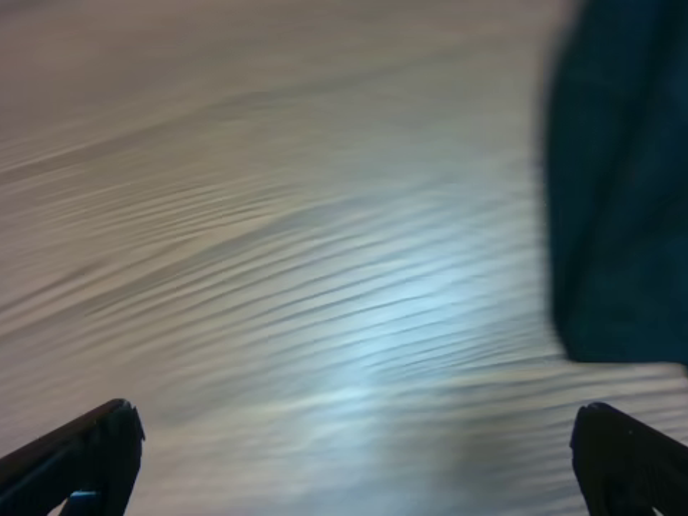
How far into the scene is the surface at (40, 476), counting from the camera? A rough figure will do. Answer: Around 7cm
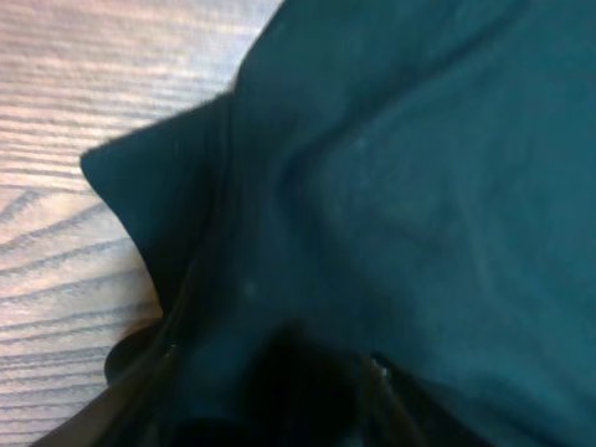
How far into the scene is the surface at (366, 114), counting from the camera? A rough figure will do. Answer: Around 17cm
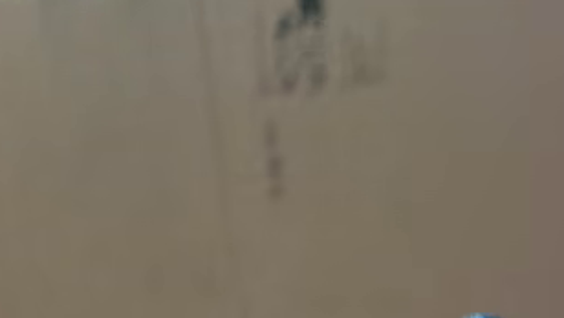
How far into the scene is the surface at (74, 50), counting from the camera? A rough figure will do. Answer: Around 53cm
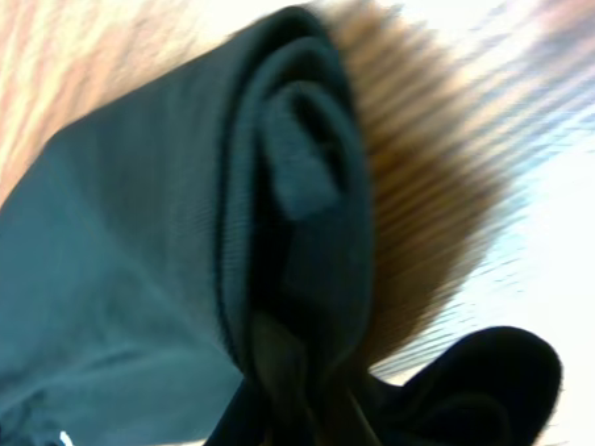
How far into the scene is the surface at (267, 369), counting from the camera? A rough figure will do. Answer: Around 8cm
